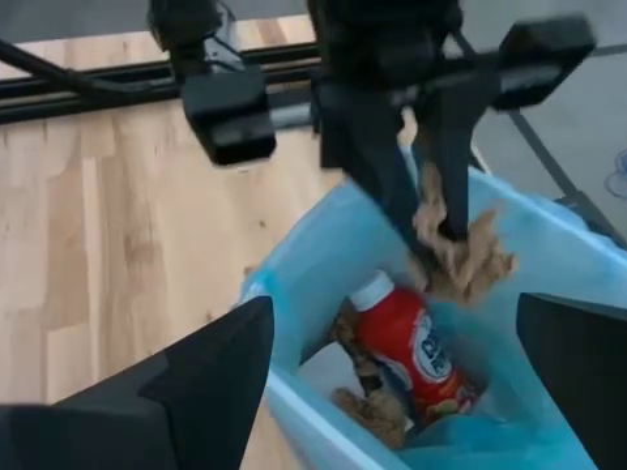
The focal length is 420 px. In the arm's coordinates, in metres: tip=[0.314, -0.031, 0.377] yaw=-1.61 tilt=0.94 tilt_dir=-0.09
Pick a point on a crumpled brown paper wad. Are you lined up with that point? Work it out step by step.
Crumpled brown paper wad: pixel (459, 255)
Spot straight below the gripper: (336, 461)
Gap right in the image ~ 0.041 m
Gap up in the image ~ 0.053 m
Image right, in the arm's axes = (cos(yaw), sin(yaw)) = (cos(-1.61), sin(-1.61)) = (-0.039, -0.999)
Image up, in the arm's axes = (-sin(yaw), cos(yaw)) = (0.999, -0.039)
Move = gap right * image right + gap up * image up = 0.041 * (-0.039, -0.999) + 0.053 * (0.999, -0.039) = (0.051, -0.043) m
Goal = tip + move = (0.314, -0.031) + (0.051, -0.043) = (0.365, -0.074) m
Length of the move = sqrt(0.051**2 + (-0.043)**2) = 0.067 m
Lined up (within 0.02 m)? 0.067 >= 0.02, so no
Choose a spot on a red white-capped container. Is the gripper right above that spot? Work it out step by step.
Red white-capped container: pixel (408, 342)
Spot straight below the gripper: (336, 461)
Gap right in the image ~ 0.056 m
Gap up in the image ~ 0.081 m
Image right, in the arm's axes = (cos(yaw), sin(yaw)) = (cos(-1.61), sin(-1.61)) = (-0.039, -0.999)
Image up, in the arm's axes = (-sin(yaw), cos(yaw)) = (0.999, -0.039)
Move = gap right * image right + gap up * image up = 0.056 * (-0.039, -0.999) + 0.081 * (0.999, -0.039) = (0.079, -0.059) m
Goal = tip + move = (0.314, -0.031) + (0.079, -0.059) = (0.393, -0.090) m
Length of the move = sqrt(0.079**2 + (-0.059)**2) = 0.099 m
Lined up (within 0.02 m)? 0.099 >= 0.02, so no
